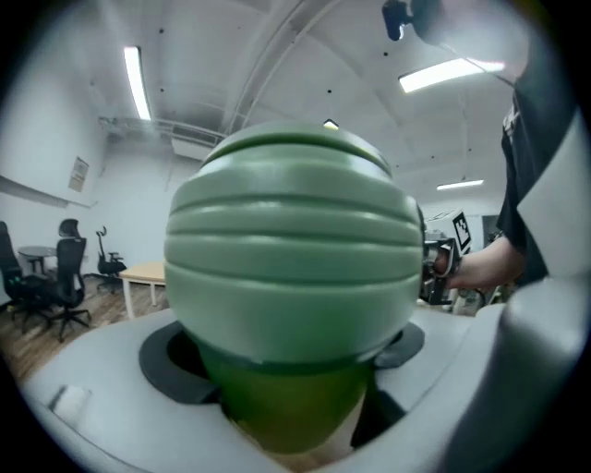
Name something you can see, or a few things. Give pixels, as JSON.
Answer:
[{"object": "green travel cup", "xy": [296, 406]}]

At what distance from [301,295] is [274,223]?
0.052 meters

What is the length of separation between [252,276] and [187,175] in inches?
147.90

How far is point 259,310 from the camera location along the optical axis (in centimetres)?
8.9

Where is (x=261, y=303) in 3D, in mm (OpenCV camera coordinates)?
(-21, 49, 89)

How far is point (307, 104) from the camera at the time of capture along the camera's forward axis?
201.5cm

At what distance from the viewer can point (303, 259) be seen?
0.091 meters

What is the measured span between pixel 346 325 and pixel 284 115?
330.1 cm

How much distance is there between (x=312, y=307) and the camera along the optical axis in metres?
0.088

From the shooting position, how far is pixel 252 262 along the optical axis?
9.2 centimetres

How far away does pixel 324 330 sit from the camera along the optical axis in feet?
0.294

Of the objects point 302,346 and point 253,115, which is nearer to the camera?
point 302,346

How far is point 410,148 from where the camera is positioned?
2.579 metres

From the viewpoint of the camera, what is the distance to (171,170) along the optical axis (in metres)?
2.405

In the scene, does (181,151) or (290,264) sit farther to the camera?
(181,151)

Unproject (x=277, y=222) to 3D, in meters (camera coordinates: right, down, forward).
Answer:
(-0.010, -0.007, 0.093)

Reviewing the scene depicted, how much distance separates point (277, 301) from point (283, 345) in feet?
0.132
